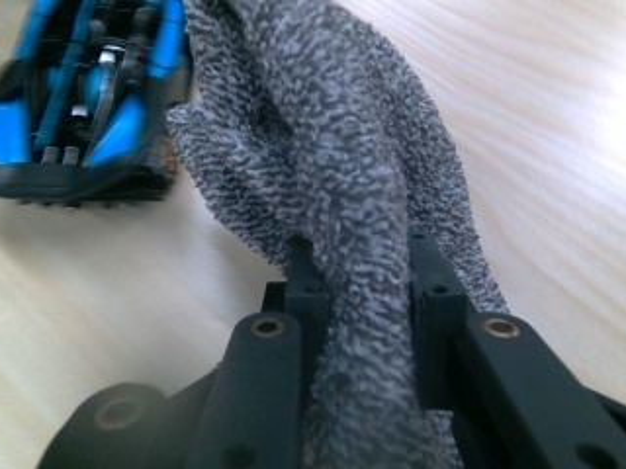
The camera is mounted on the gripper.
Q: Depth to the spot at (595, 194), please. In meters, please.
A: 0.173 m
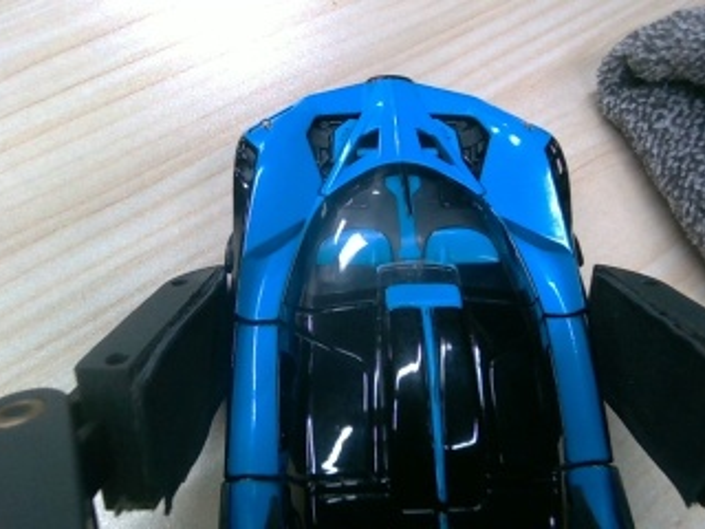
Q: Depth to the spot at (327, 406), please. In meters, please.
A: 0.074 m
